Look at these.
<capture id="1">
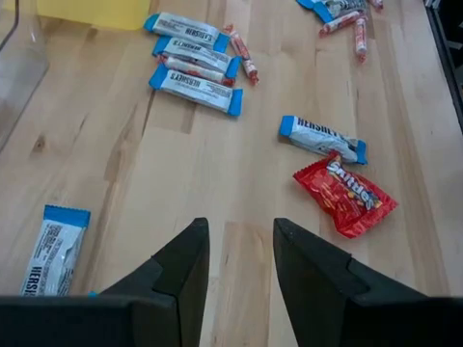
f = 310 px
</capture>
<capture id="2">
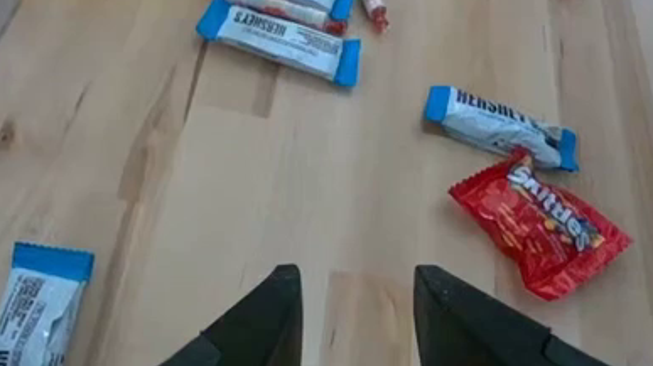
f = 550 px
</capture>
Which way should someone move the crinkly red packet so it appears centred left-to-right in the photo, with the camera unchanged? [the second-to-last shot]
left
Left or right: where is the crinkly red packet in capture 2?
right
